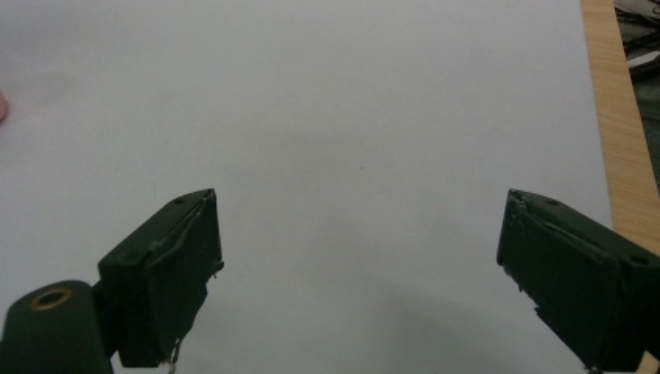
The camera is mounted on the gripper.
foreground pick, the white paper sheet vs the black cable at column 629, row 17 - the white paper sheet
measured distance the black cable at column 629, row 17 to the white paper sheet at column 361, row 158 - 167 cm
